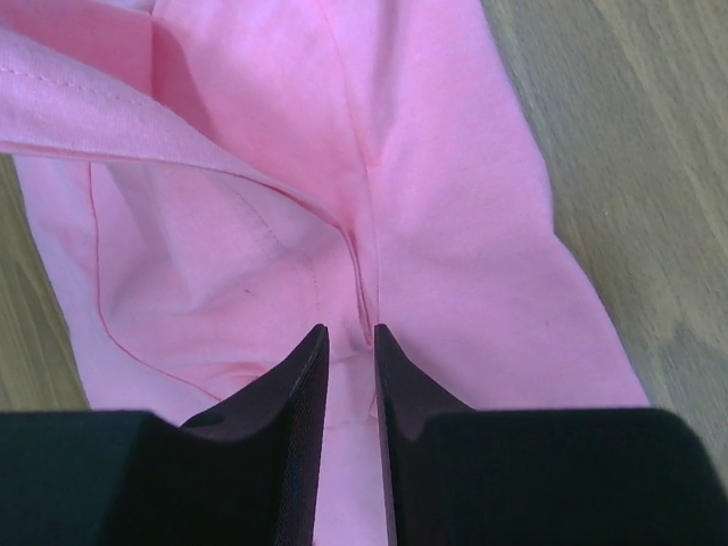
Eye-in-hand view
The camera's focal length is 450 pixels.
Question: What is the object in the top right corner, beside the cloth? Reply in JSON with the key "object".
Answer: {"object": "wooden surface"}

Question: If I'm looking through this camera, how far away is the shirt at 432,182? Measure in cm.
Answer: 16.3 cm

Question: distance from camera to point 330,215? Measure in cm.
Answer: 17.5 cm

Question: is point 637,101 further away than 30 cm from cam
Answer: No

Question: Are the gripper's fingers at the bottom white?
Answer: No, they are black.

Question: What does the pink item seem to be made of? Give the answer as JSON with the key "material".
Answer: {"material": "fabric"}

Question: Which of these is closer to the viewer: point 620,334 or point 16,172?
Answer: Point 620,334

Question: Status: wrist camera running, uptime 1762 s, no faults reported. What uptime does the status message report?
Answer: The reported uptime is 1762 s.

